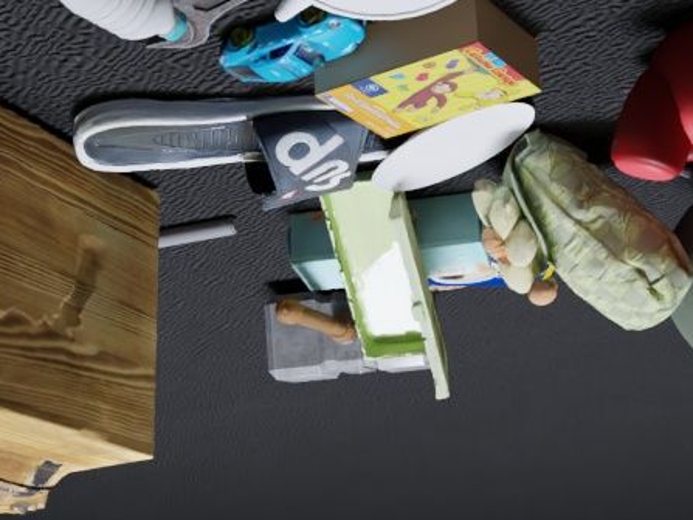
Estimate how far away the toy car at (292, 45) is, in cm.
94.1
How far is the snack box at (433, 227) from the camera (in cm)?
126.5
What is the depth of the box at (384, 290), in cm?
119.0
